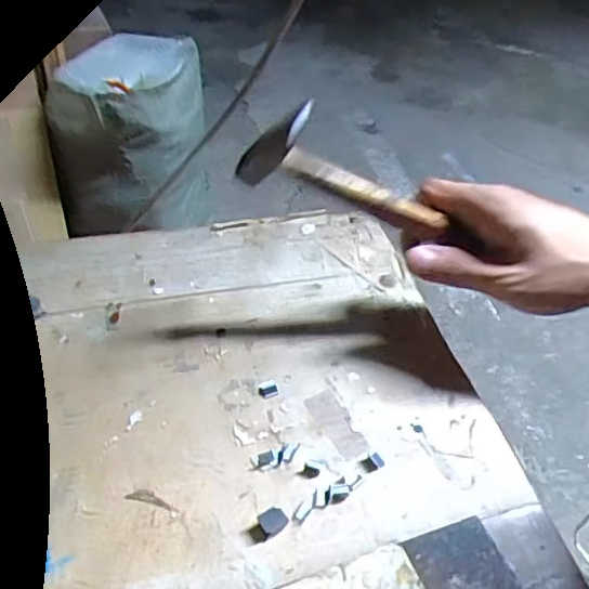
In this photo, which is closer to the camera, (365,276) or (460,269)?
(460,269)

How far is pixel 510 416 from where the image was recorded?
1.33m

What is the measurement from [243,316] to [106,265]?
117 millimetres

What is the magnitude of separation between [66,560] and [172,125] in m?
0.96

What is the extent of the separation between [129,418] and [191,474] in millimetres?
54

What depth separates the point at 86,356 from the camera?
1.291ft

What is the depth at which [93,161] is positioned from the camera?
1.18m

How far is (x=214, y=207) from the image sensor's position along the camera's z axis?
5.233ft

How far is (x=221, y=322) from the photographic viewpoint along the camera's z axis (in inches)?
16.62

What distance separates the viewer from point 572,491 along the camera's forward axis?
1208 mm

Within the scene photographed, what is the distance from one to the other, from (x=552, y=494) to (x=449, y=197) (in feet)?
3.42

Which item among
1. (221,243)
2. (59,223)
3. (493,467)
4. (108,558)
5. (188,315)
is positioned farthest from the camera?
(59,223)

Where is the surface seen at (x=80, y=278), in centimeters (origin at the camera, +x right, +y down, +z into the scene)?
(-15.8, -1.2, 44.9)

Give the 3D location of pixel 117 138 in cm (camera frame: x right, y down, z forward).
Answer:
(-32.9, -29.1, 112.8)

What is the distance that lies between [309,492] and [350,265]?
19.7 centimetres

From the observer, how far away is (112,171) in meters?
1.16

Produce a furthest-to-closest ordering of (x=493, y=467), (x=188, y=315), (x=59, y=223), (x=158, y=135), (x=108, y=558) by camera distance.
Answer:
(x=59, y=223), (x=158, y=135), (x=188, y=315), (x=493, y=467), (x=108, y=558)

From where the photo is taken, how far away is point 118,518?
0.31 meters

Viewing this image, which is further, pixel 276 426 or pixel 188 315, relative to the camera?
pixel 188 315

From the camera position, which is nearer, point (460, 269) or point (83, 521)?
point (83, 521)

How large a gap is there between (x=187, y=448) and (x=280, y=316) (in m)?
0.12

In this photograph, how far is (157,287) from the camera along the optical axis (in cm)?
44.6

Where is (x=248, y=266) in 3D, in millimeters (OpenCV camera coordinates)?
(-35, -21, 465)
